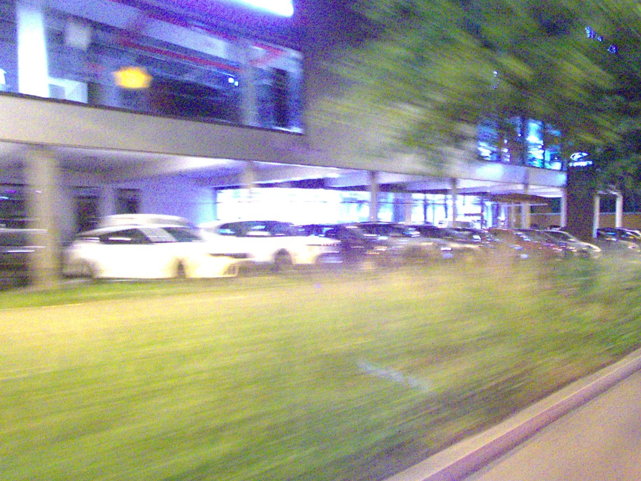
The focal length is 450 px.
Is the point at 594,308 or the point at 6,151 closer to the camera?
the point at 594,308

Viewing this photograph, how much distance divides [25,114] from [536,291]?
1141 cm

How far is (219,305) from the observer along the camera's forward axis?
728cm

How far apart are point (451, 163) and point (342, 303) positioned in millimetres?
2971

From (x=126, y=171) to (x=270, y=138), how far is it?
980 centimetres

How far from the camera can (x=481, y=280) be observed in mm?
5766

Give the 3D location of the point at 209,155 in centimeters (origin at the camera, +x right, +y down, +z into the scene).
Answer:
(-336, -247, 1356)

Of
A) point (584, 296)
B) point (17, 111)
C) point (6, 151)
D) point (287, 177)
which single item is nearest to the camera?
point (584, 296)

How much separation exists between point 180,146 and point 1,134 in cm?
425

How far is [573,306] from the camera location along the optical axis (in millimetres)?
5810

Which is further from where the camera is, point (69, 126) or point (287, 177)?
point (287, 177)

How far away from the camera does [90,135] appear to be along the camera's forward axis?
1149cm

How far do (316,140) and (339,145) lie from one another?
3.77 ft

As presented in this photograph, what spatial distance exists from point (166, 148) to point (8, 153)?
4680 millimetres

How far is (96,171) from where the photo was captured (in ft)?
77.4

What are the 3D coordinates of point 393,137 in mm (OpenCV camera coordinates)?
(953, -1290, 5852)

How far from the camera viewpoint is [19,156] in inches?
539

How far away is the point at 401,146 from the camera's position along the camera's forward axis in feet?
20.5

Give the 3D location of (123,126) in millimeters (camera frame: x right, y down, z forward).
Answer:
(-5243, -2924, 11977)

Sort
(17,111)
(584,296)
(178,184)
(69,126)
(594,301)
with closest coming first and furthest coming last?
(594,301) < (584,296) < (17,111) < (69,126) < (178,184)

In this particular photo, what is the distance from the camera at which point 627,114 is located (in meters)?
12.8

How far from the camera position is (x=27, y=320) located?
19.1ft

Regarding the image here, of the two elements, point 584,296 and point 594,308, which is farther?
point 584,296
